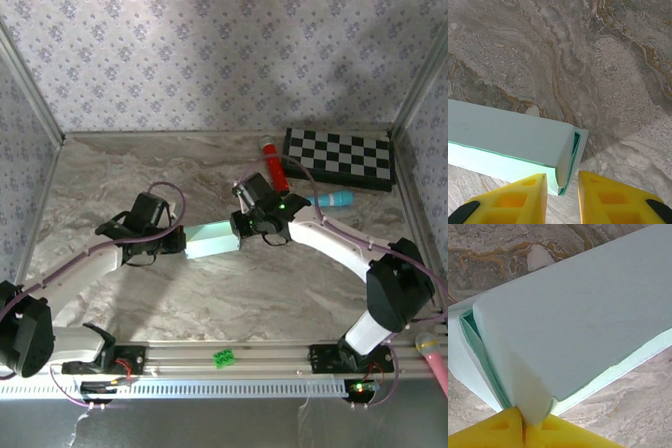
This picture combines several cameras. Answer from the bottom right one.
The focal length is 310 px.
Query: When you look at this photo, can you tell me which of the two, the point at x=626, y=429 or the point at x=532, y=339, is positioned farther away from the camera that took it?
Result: The point at x=626, y=429.
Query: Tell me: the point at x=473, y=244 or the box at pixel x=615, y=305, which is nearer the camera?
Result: The box at pixel x=615, y=305.
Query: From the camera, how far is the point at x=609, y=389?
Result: 241 millimetres.
